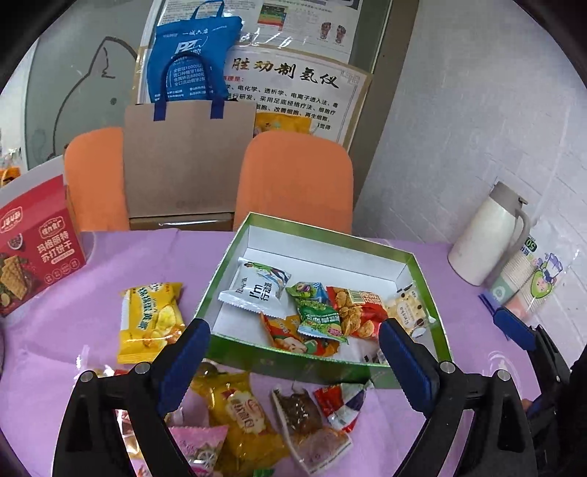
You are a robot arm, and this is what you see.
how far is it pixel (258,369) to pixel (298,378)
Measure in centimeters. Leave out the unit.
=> 4.2
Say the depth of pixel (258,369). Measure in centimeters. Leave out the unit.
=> 20.9
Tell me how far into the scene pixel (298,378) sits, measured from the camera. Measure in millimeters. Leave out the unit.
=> 212
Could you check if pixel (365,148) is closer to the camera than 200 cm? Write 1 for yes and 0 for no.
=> 1
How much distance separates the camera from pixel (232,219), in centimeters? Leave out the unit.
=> 74.6
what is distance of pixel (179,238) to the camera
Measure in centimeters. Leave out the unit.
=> 35.3
